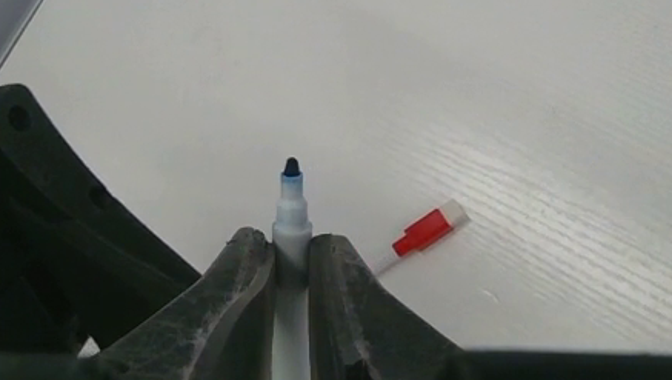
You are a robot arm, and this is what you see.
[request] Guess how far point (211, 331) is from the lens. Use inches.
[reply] 3.4 in
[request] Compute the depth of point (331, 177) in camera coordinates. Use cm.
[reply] 41.0 cm
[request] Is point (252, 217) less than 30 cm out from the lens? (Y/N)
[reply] N
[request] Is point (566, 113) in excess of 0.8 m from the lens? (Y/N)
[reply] N
